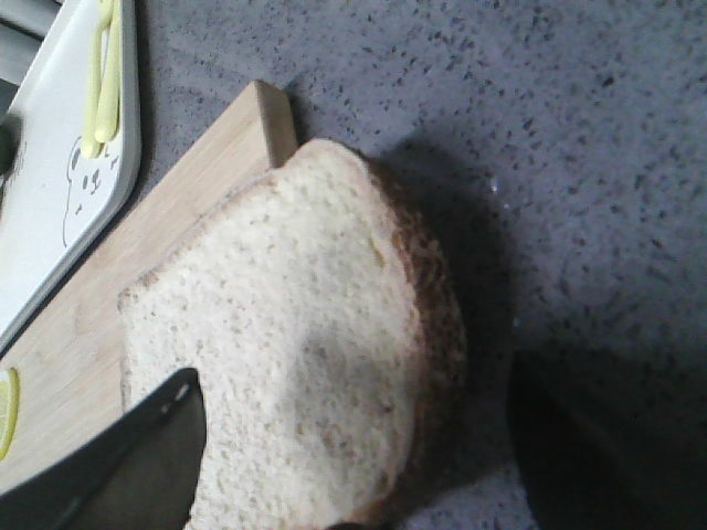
Along the gripper's pointing direction, the bread lies ahead of the fingertips by 30 mm.
Along the gripper's pointing direction, the white tray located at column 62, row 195 lies ahead of the fingertips by 300 mm.
From the hand's current position, the white tray is to the left.
Relative to where the jaws point in the wrist view, the bread is 10 mm up.
To bring the tool in line with the bread, nudge it left.
